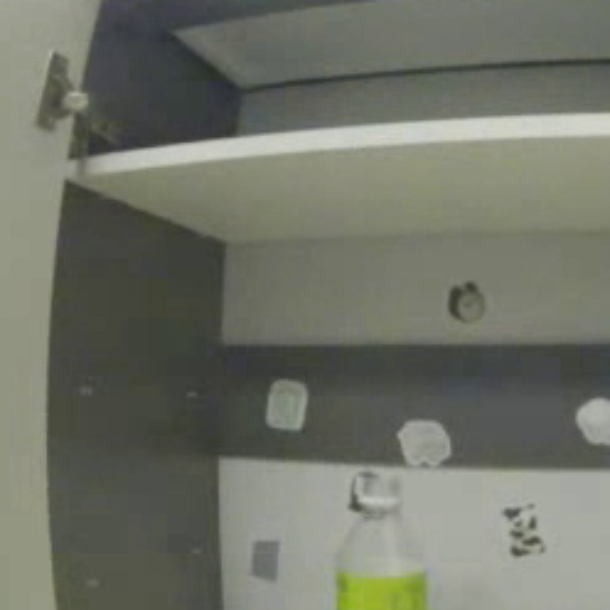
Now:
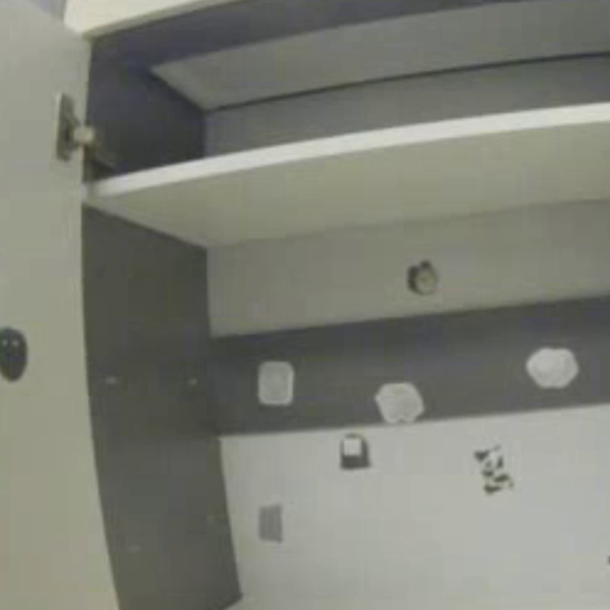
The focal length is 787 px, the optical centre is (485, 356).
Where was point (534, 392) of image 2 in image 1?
[582, 447]
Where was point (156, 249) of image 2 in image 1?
[162, 239]
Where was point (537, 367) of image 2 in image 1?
[588, 419]
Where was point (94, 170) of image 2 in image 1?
[87, 144]
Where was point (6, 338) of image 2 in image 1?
out of view
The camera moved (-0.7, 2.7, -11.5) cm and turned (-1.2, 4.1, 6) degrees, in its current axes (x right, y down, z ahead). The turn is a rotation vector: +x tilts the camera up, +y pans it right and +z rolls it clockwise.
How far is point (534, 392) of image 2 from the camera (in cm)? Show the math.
In image 1: (582, 447)
Lens distortion: too large to triangulate
Depth by eye ≈ 82.6 cm
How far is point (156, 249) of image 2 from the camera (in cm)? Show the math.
In image 1: (162, 239)
Lens distortion: too large to triangulate
Depth by eye ≈ 71.2 cm
